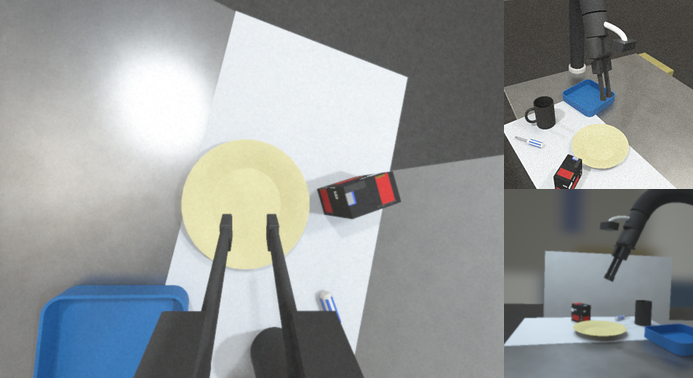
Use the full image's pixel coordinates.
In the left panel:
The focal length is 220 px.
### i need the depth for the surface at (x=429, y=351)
Somewhere near 0.496 m.

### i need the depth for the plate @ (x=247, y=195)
Somewhere near 0.349 m.

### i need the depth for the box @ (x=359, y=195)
Somewhere near 0.303 m.

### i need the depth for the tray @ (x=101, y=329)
Somewhere near 0.307 m.

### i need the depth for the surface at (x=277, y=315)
Somewhere near 0.355 m.

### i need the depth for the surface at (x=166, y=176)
Somewhere near 0.334 m.

